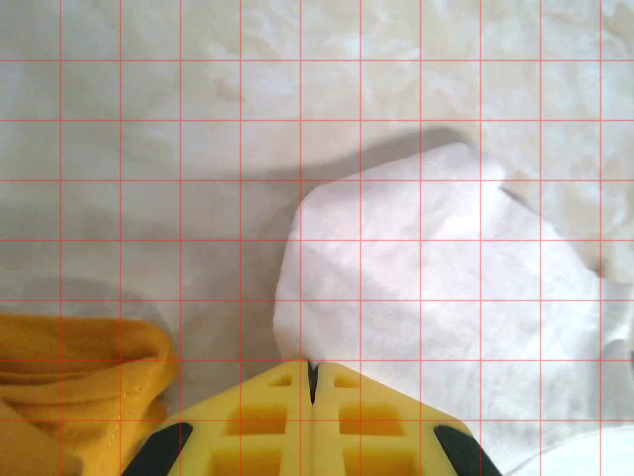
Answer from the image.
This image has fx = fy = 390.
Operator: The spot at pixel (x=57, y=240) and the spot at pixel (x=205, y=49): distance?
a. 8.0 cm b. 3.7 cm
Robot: a
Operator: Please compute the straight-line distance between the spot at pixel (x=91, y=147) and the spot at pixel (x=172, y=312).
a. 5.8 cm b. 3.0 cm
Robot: a
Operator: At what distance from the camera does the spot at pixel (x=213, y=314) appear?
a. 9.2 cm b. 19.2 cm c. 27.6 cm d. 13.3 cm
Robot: d
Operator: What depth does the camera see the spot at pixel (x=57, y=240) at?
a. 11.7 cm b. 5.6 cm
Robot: a
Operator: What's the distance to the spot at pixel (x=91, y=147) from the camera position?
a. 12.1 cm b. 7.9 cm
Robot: a
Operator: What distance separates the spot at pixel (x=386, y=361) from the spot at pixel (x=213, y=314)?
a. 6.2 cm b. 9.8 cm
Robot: a
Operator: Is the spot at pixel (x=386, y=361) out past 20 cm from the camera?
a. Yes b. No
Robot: b
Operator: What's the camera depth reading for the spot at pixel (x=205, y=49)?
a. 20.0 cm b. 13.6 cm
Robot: b
